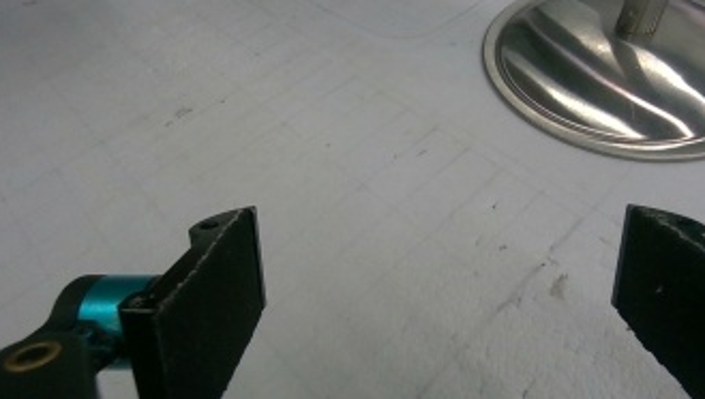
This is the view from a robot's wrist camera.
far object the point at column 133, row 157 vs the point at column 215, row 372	the point at column 133, row 157
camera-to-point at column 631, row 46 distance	228 mm
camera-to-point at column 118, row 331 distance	72 mm
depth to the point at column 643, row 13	214 mm
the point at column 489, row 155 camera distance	204 mm
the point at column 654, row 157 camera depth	189 mm
